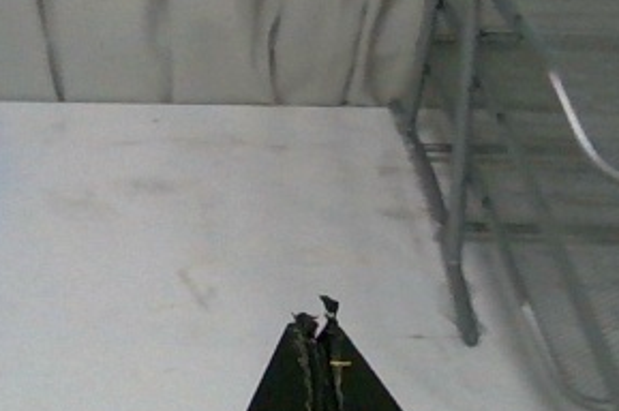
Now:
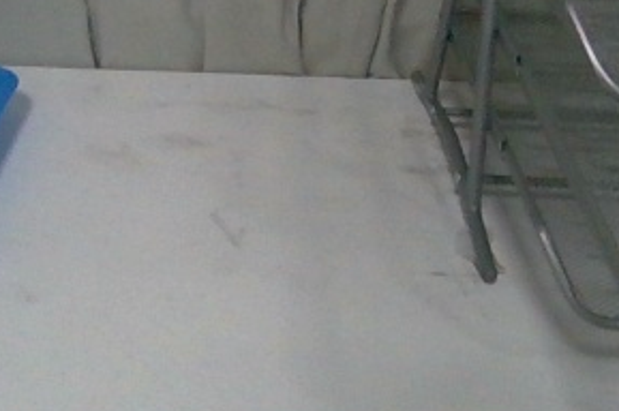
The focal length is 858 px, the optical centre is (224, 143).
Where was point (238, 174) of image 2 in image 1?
[208, 223]
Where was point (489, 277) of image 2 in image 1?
[471, 339]
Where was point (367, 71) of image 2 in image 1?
[342, 100]
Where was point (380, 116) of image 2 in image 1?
[356, 151]
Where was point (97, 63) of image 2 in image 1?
[60, 96]
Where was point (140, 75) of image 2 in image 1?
[105, 109]
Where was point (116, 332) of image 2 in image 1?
out of view
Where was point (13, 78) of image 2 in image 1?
out of view
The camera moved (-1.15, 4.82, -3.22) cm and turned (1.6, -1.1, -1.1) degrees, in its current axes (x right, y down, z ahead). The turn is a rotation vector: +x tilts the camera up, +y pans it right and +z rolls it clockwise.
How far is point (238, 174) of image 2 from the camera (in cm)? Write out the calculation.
Same point in image 1: (208, 223)
Lens distortion: small
With the camera's turn undone = (208, 223) rotated by (-1.6, 1.1, 1.1) degrees = (223, 247)
Shift in y = 247 - 174 = 73 px
Pixels from centre = 247 - 143 = 104 px
Depth = (focal length × move down - pixels from centre × move ahead) / shift = (858 × 4.82 - 104 × (-3.22)) / 73 = (4135.56 - (-334.88)) / 73 = 4470.44 / 73 = 61.2 cm
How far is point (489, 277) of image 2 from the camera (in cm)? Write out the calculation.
Same point in image 1: (471, 339)
Lens distortion: small
With the camera's turn undone = (471, 339) rotated by (-1.6, 1.1, 1.1) degrees = (487, 371)
Shift in y = 371 - 277 = 94 px
Pixels from centre = 371 - 143 = 228 px
Depth = (focal length × move down - pixels from centre × move ahead) / shift = (858 × 4.82 - 228 × (-3.22)) / 94 = (4135.56 - (-734.16)) / 94 = 4869.72 / 94 = 51.8 cm
